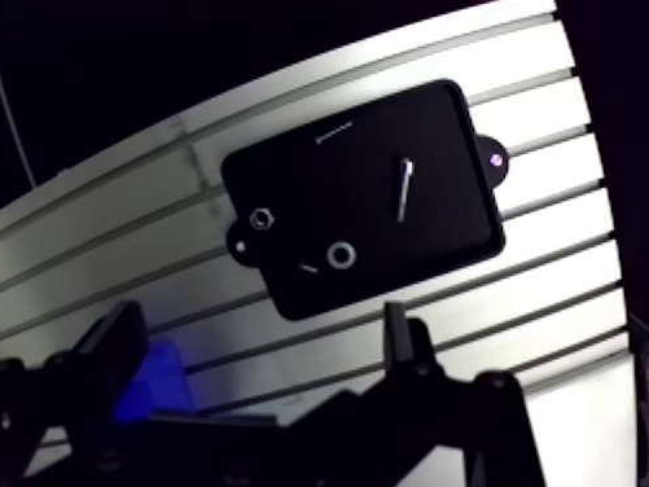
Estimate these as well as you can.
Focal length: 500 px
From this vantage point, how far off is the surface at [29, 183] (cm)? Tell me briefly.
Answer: I'd estimate 143.1 centimetres.
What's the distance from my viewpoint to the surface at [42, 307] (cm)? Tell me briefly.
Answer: The depth is 45.9 centimetres.
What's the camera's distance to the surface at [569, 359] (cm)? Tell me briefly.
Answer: It's about 43.1 centimetres away.
